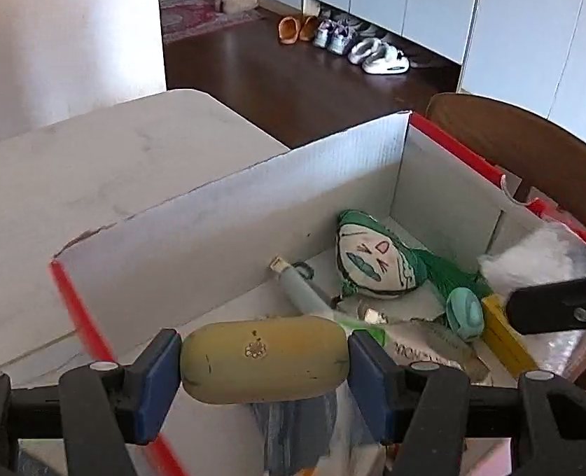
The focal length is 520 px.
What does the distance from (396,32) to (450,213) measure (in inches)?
81.65

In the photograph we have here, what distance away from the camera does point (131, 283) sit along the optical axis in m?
0.314

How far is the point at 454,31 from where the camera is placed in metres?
1.975

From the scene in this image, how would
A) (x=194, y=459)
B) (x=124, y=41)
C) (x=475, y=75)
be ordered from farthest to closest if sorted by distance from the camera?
(x=475, y=75)
(x=124, y=41)
(x=194, y=459)

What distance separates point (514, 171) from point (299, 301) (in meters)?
0.370

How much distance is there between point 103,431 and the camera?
7.6cm

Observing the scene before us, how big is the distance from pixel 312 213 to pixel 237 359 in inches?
10.41

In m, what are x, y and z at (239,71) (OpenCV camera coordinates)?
(-0.245, -0.775, 2.350)

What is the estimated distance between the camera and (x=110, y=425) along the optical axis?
7.8cm

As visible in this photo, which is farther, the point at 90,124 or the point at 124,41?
the point at 124,41

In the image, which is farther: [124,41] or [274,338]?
[124,41]

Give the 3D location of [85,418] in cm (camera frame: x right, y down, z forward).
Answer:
(-3.5, 3.1, 7.9)

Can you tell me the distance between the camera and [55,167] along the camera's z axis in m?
0.487

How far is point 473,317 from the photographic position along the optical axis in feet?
1.152

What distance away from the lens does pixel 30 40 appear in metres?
1.089

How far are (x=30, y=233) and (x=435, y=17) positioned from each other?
202.1cm

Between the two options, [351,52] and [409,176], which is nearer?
[409,176]

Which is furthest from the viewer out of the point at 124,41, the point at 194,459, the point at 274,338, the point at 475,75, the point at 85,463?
the point at 475,75

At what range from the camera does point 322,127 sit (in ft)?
6.597

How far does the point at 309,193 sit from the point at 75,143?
0.286m

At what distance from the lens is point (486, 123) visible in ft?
1.965

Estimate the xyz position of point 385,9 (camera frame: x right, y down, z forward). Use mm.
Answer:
(433, -1040, 2211)

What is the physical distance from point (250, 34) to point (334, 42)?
49.1 centimetres
